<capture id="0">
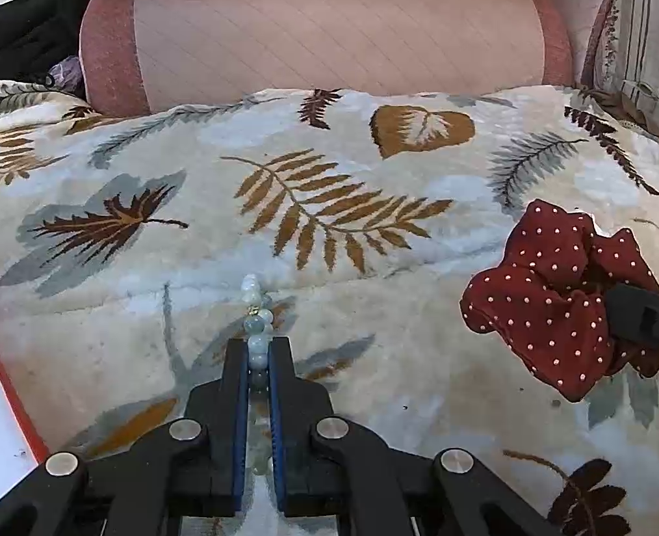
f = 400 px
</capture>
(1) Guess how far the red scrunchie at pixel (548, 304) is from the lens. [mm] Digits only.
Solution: 120
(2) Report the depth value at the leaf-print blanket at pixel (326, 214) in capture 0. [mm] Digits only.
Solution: 284
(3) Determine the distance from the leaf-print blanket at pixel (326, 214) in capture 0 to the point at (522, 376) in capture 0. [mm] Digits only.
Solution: 170
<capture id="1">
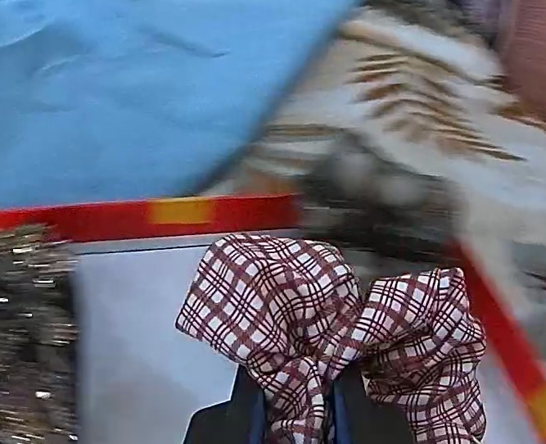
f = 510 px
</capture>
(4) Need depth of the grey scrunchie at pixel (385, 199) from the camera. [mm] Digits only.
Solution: 218
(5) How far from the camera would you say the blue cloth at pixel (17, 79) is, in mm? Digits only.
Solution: 304
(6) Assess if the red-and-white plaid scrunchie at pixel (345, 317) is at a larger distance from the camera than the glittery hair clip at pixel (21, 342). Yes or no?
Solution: no
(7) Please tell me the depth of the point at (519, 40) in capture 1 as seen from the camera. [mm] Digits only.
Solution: 481
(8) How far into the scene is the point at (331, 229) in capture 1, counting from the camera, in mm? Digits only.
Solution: 215
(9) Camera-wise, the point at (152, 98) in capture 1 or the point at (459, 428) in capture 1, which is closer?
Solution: point at (459, 428) in capture 1
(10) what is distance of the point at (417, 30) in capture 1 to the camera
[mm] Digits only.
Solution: 467
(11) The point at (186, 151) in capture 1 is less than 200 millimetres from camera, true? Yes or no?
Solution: no
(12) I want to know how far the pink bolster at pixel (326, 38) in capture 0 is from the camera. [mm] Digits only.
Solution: 463
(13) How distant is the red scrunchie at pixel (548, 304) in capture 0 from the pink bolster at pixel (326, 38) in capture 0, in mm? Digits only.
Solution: 468
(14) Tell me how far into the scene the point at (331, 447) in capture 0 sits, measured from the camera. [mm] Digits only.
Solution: 76
